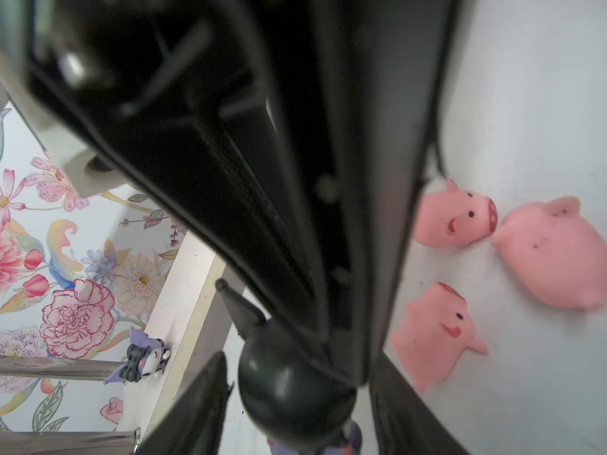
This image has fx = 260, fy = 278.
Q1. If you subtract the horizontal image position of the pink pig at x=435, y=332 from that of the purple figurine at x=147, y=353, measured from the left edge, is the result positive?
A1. No

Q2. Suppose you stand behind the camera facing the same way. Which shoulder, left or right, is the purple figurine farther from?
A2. Right

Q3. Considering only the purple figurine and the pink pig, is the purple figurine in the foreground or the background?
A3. The background

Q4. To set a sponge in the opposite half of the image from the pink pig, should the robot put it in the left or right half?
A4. Left

